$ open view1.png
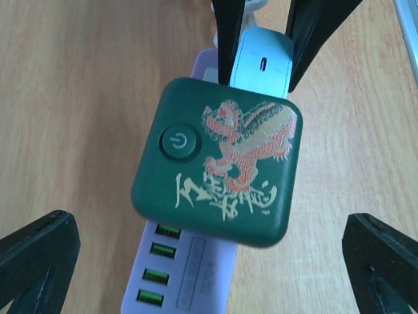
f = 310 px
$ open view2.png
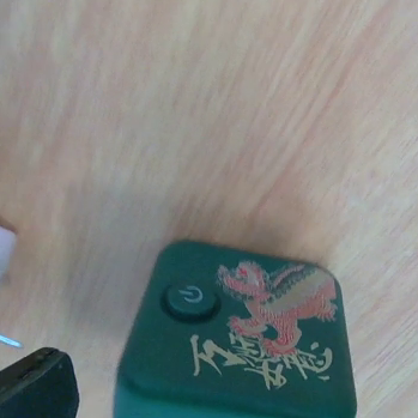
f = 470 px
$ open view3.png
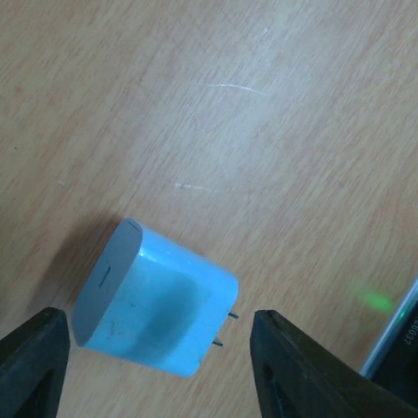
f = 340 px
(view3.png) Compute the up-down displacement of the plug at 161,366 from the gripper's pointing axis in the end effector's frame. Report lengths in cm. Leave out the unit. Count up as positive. -2.5
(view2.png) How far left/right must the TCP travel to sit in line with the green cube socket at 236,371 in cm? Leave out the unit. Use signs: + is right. -0.6
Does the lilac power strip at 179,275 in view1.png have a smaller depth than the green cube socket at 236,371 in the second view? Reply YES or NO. NO
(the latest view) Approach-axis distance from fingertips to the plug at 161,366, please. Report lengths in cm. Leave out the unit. 0.7
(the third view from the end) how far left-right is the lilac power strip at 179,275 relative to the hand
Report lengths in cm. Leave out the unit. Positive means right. -1.3
